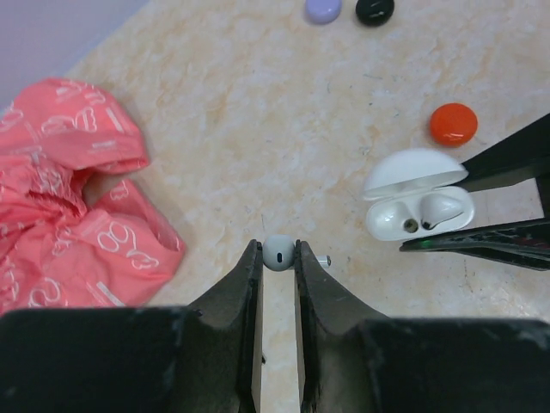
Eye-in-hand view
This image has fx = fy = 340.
Which side of the charging case seen at (411, 174) do I nudge, left or right, so it ends up farther from the middle of the image?
left
If something struck the pale earbud seen at (440, 208) on its right as seen in the photo, would the pale earbud seen at (440, 208) move toward the edge or the middle of the frame?
the middle
Turn this picture upside down. Is the pale earbud seen at (440, 208) then on the left or right of the white earbud seen at (278, 249)?
left
